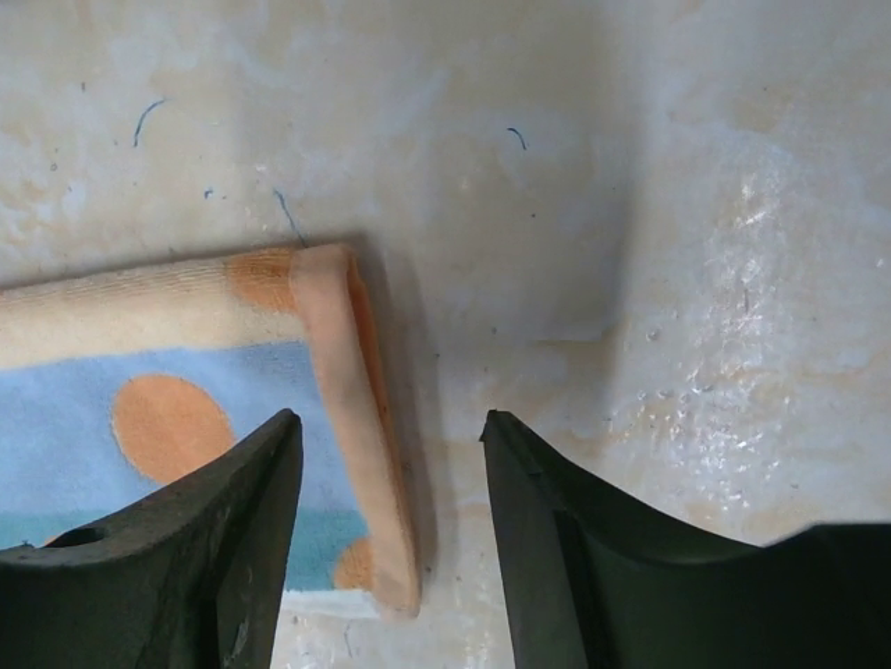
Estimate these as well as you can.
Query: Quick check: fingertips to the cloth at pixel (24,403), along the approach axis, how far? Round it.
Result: Still 4 cm.
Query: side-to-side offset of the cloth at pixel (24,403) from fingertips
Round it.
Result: My estimate is 14 cm to the left.
